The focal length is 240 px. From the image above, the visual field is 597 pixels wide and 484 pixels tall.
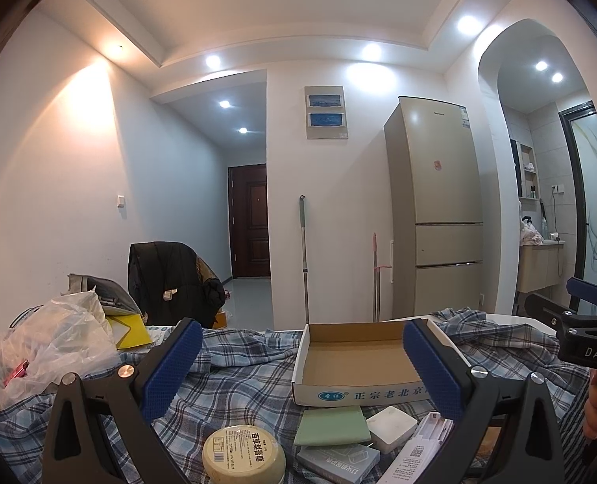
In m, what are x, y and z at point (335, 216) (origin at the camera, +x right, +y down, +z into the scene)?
(0.277, -0.194, 1.798)

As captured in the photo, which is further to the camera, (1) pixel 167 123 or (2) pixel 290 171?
(1) pixel 167 123

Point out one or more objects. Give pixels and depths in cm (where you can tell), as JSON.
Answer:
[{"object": "round tin", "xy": [243, 458]}, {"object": "shallow cardboard box", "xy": [354, 362], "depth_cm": 35.6}, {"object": "plaid cloth", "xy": [231, 370], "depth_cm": 35.1}]

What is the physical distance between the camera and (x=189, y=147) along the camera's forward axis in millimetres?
2919

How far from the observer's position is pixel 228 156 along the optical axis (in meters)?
4.49

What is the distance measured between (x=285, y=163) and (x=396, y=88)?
1.23 meters

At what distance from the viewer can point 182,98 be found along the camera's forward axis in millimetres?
2166

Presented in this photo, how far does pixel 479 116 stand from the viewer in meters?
1.34

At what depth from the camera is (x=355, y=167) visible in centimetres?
177.1

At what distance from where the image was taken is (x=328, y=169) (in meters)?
1.79

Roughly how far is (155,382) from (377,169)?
192.4 cm

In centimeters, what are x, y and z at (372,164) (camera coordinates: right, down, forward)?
(57.4, -61.0, 176.0)

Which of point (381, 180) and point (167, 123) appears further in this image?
point (167, 123)

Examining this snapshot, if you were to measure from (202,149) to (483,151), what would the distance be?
11.880ft

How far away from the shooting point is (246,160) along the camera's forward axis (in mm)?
4466

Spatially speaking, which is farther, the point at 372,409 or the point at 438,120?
the point at 438,120

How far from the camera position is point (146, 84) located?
169.0 centimetres

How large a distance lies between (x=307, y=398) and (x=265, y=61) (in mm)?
2380
